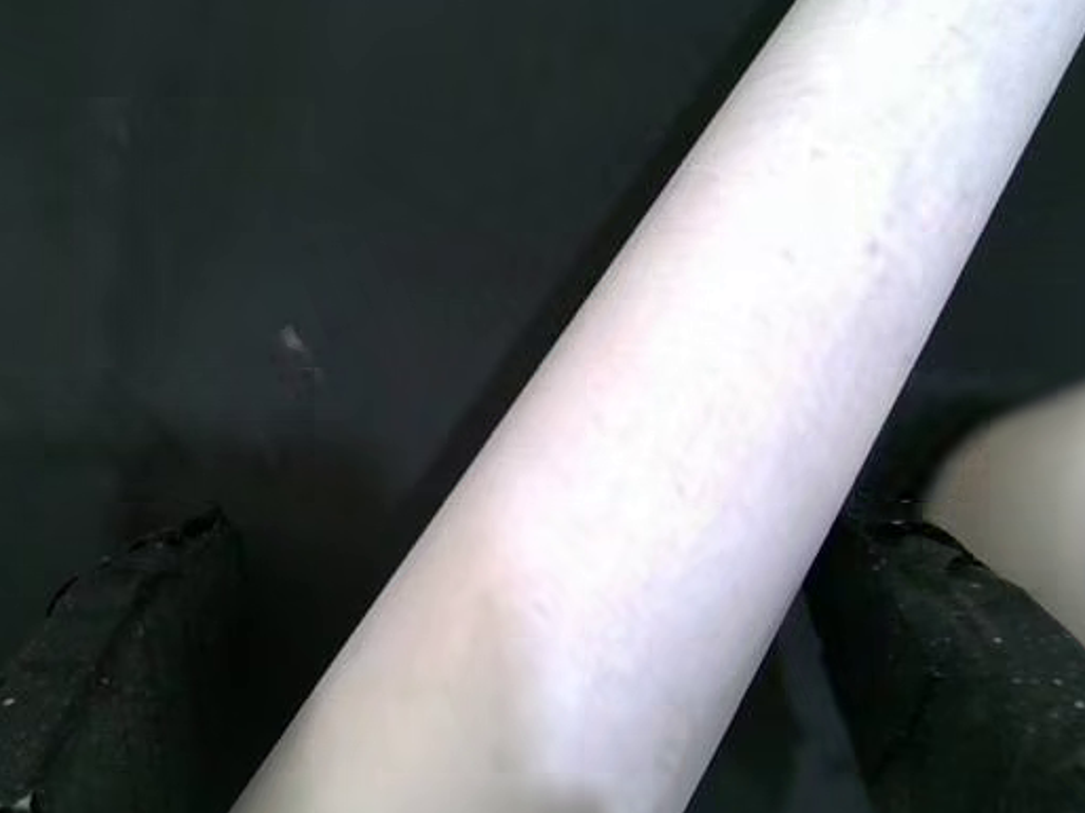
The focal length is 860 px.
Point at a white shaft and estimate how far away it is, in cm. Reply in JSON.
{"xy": [476, 790], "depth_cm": 7.3}
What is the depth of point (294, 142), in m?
0.11
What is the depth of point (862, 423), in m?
0.09
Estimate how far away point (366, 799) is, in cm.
7.4
